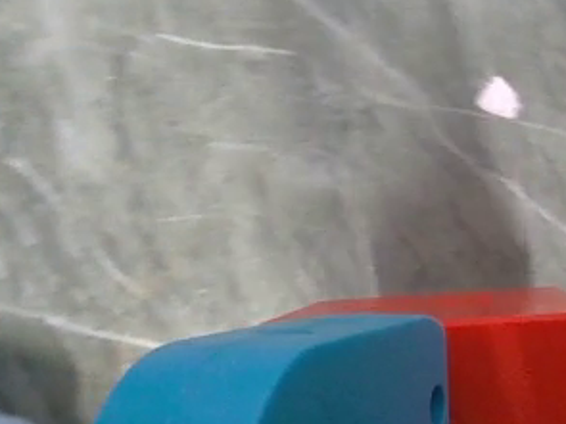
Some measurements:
Question: Order pixel (549, 33) and pixel (167, 210) by distance to the camera: which is closest?
Answer: pixel (549, 33)

Question: From where this photo was taken, how far away is pixel (536, 376) in centimetres? Roughly is fine.
Answer: approximately 12 cm

Question: What distance separates pixel (50, 33) from the camera in centimetres? Roughly is fine.
Answer: approximately 22 cm

Question: Between pixel (167, 210) and pixel (549, 33), how far is it in centimetres? Roughly is fine.
Answer: approximately 10 cm

Question: Depth estimate for pixel (2, 319), please. (in centimetres) Roughly is fine.
Answer: approximately 23 cm

Question: How far away from the viewer does pixel (261, 419) sit in centimetres? Roughly is fine.
Answer: approximately 7 cm

Question: How much distance separates the camera from pixel (459, 144) in centimetres? Roughly is fine.
Answer: approximately 19 cm

Question: how far apart pixel (2, 319) and pixel (261, 419)
(in centimetres) Roughly is fine.
Answer: approximately 17 cm

